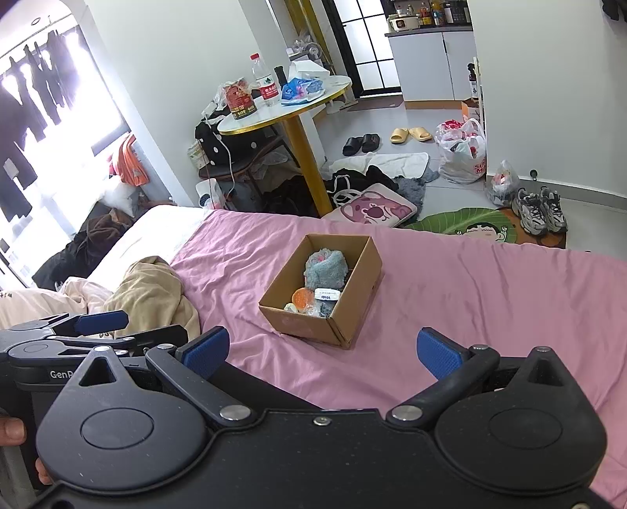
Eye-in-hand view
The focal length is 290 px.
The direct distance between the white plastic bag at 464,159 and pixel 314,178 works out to 0.77 m.
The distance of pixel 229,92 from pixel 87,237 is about 1.71 m.
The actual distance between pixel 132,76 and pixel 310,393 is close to 1.76 m.
